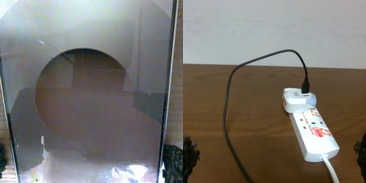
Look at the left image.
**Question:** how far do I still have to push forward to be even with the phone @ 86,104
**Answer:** Still 5 millimeters.

